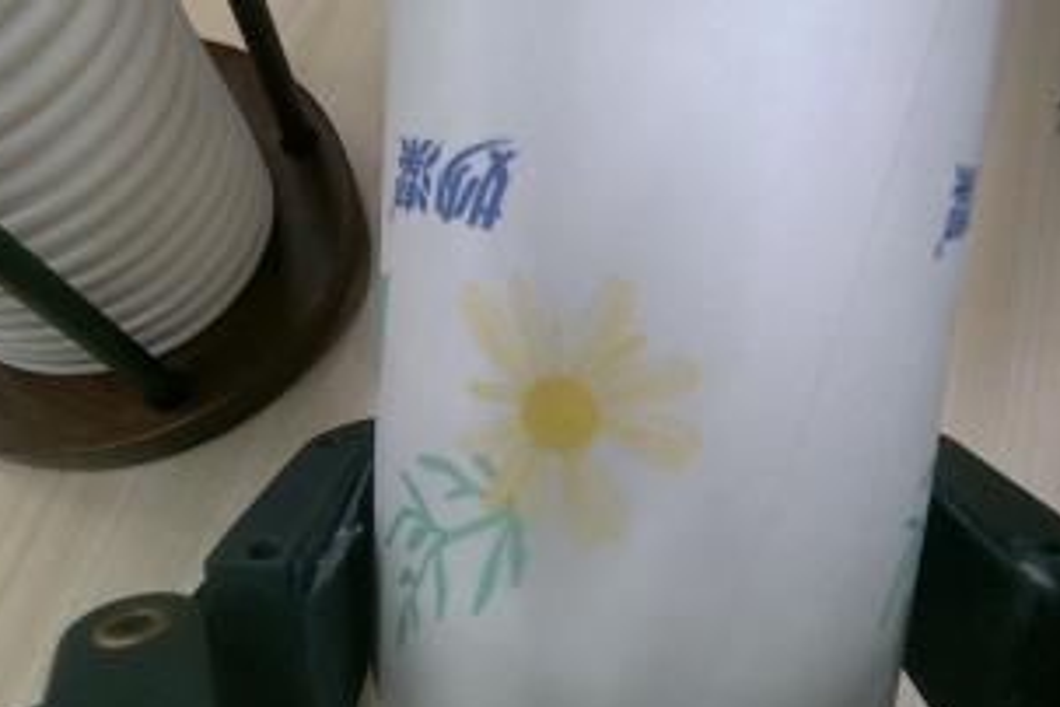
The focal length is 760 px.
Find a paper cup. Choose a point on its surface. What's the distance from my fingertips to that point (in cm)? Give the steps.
Where the fingertips would meet: at (614, 470), depth ~ 11.4 cm
Paper cup: at (680, 169), depth ~ 5.0 cm
Forward = object depth - fingertip depth = 5.0 - 11.4 = -6.4 cm
Right of the fingertips ~ -0.1 cm
Down from the fingertips ~ -2.4 cm
Straight-line distance = sqrt(forward**2 + right**2 + down**2) = sqrt((-6.4)**2 + (-0.1)**2 + (-2.4)**2) = 6.8 cm
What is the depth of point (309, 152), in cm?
17.1
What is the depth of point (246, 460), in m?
0.16
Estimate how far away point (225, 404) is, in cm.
15.2
